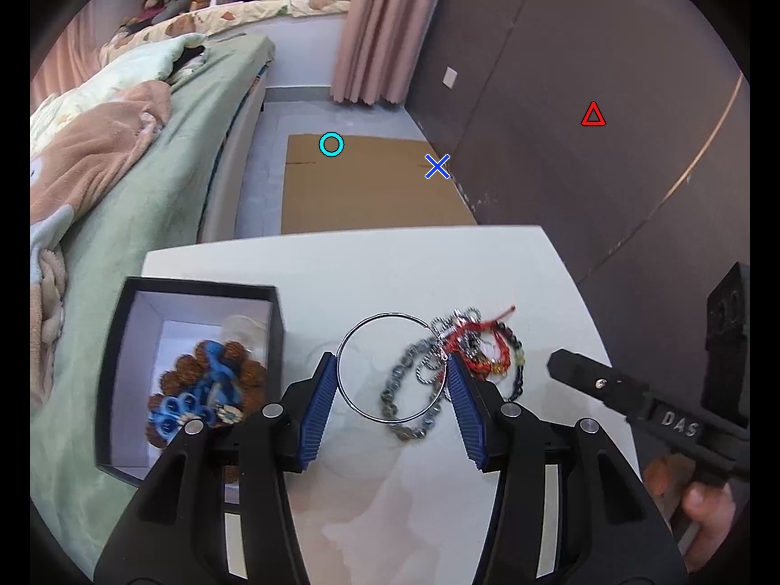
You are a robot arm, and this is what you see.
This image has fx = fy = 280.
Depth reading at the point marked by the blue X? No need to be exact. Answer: Roughly 1145mm
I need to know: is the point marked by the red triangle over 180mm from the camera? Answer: Yes
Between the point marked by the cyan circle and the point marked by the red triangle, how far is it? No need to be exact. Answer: Roughly 1008mm
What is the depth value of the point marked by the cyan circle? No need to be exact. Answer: Roughly 1075mm
